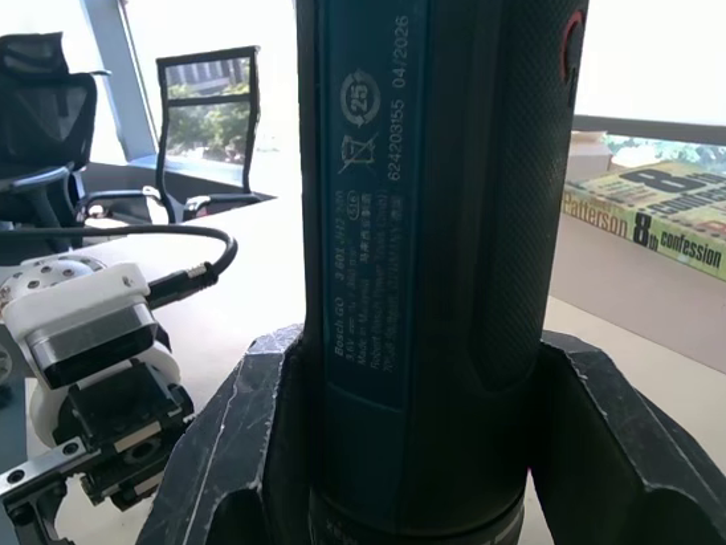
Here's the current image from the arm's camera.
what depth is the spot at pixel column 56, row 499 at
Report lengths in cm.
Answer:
The depth of the spot at pixel column 56, row 499 is 19.0 centimeters.
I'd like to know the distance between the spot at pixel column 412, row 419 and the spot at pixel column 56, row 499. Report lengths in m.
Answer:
The spot at pixel column 56, row 499 lies at a distance from the spot at pixel column 412, row 419 of about 0.182 meters.
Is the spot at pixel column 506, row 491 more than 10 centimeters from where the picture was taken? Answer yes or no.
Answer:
no
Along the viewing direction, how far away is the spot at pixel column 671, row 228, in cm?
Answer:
The distance from the camera to the spot at pixel column 671, row 228 is 47.0 centimeters.
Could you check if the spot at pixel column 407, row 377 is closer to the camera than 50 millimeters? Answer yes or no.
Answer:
no
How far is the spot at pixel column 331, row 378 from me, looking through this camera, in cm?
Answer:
The distance between the lens and the spot at pixel column 331, row 378 is 7.3 centimeters.
